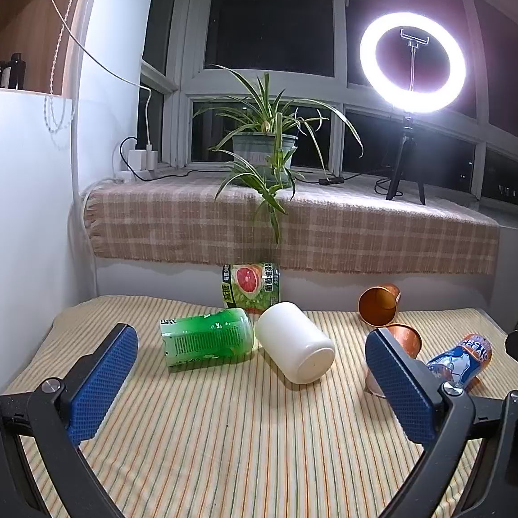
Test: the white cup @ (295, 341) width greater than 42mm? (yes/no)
Yes
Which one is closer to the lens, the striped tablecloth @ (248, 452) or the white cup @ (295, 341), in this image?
The striped tablecloth
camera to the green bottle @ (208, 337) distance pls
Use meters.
About 0.332m
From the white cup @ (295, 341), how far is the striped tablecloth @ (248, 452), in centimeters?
About 13.8cm
